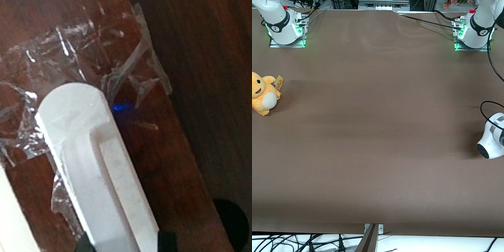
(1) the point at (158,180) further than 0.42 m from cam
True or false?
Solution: False.
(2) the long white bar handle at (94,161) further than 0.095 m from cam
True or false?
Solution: True.
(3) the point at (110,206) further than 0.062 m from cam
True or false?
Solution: True.
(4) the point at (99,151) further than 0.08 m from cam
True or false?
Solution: True.
